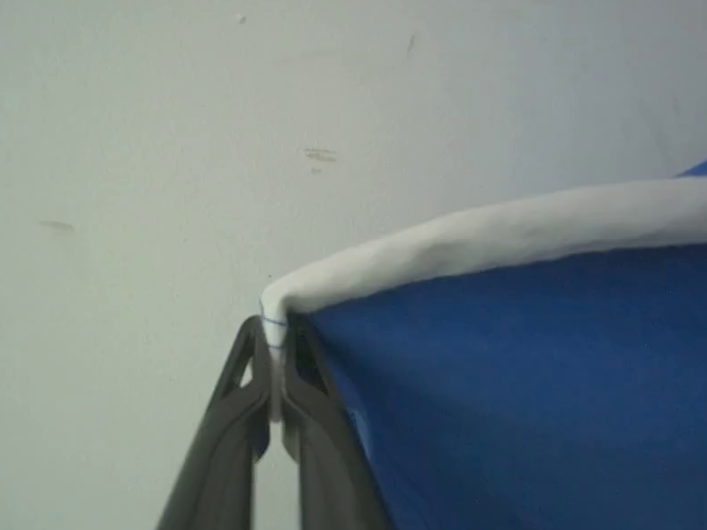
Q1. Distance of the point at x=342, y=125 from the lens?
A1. 18.4 cm

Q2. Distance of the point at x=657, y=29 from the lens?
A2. 20.7 cm

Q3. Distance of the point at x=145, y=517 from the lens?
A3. 19.0 cm

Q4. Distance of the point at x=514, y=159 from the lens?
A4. 20.1 cm

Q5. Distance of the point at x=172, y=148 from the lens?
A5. 17.1 cm

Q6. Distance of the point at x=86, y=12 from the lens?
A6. 16.3 cm

